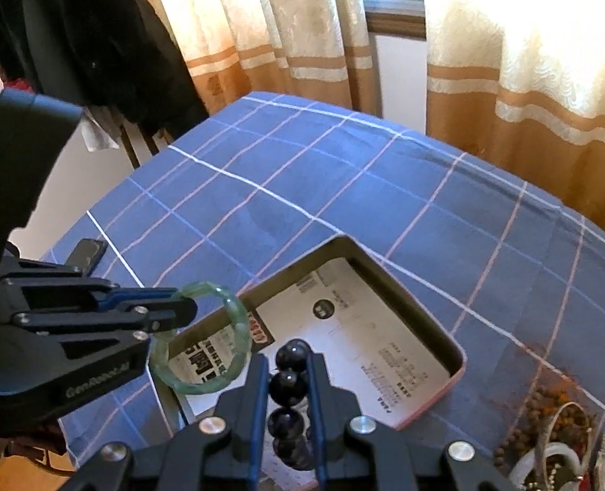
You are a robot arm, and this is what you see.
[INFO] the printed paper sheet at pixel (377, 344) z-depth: 248 mm
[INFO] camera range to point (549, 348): 211 mm
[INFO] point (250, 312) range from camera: 275 mm
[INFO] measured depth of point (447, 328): 246 mm
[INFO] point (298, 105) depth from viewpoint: 528 mm
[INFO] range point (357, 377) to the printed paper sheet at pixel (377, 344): 32 mm
